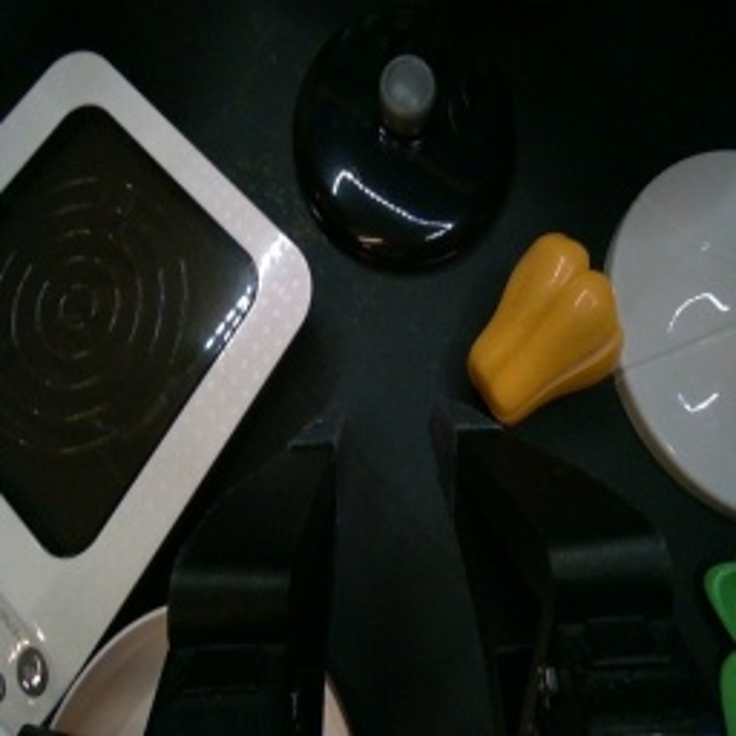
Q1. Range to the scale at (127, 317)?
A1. 18.3 cm

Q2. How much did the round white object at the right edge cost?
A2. Can't tell from the photo.

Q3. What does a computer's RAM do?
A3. It temporarily holds the data and programs the computer is using so they can be reached quickly.

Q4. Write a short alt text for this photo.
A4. A robot gripper reaches over a dark surface with toy kitchen items around it.

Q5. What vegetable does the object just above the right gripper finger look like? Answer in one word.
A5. Pepper

